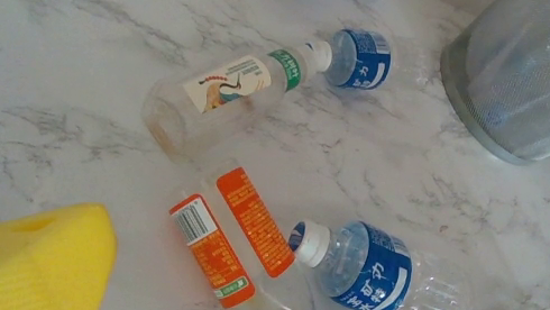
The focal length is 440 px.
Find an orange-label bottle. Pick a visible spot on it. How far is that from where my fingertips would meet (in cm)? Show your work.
Where the fingertips would meet: at (335, 229), depth ≈ 9.5 cm
Orange-label bottle: at (213, 252), depth ≈ 28.2 cm
Ahead = object depth − fingertip depth = 28.2 − 9.5 = 18.7 cm
Right of the fingertips ≈ -7.6 cm
Down from the fingertips ≈ 7.3 cm
Distance = √(ahead² + right² + down²) = √(18.7² + (-7.6)² + 7.3²) = 21.5 cm
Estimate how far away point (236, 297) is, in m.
0.28
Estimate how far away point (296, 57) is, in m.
0.41
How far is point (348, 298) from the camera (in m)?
0.32
